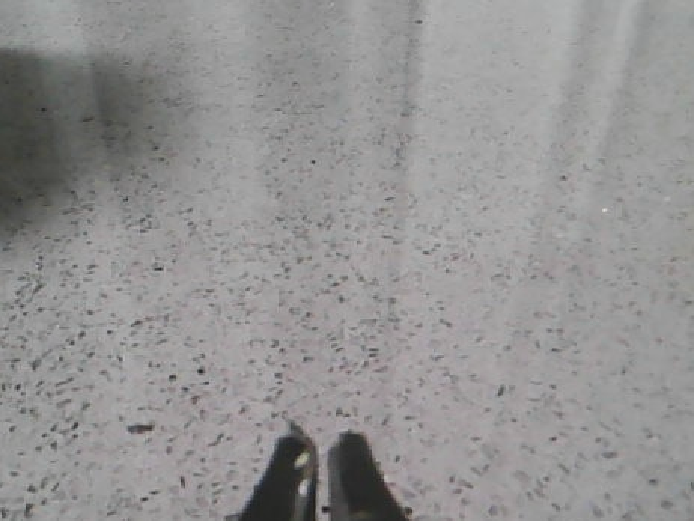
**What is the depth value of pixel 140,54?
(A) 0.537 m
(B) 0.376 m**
B

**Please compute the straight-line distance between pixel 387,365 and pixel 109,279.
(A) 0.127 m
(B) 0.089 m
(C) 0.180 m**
B

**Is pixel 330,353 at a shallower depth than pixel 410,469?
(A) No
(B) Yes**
A

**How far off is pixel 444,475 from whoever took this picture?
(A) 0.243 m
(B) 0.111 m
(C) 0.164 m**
C

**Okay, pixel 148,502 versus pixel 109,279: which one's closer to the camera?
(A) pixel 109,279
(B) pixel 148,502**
B

